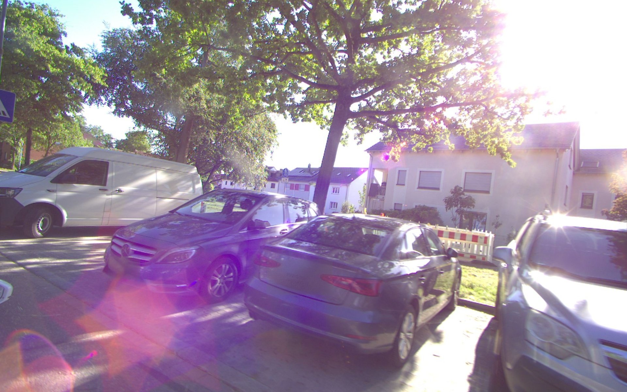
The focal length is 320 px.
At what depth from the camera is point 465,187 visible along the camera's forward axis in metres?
24.9

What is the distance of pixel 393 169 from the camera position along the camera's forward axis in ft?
95.1

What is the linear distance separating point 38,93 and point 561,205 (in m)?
31.9

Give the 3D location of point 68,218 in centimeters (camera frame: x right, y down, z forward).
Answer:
(-554, 30, 725)

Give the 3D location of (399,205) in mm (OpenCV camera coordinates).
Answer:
(7495, 57, 28477)

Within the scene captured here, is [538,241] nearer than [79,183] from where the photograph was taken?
Yes

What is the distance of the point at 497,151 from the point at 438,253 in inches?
371

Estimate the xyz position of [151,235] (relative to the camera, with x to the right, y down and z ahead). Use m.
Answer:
(-2.11, 0.38, 4.17)

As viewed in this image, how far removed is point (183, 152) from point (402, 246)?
25.4 metres

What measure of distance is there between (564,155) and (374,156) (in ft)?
46.7

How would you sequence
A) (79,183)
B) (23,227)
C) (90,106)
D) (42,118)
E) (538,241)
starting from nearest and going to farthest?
(538,241) < (23,227) < (79,183) < (42,118) < (90,106)

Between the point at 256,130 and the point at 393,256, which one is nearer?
the point at 393,256

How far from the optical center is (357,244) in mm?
3307

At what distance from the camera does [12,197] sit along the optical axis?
6.35 m

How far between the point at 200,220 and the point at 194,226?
328mm

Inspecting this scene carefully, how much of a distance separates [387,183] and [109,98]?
22.5 meters

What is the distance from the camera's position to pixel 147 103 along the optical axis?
69.7ft

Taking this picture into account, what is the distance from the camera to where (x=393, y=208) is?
2874 centimetres

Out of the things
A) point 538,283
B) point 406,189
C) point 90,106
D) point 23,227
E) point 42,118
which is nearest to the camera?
point 538,283

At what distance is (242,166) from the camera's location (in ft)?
95.8

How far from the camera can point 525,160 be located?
73.1 ft

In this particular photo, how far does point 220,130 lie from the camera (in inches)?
950
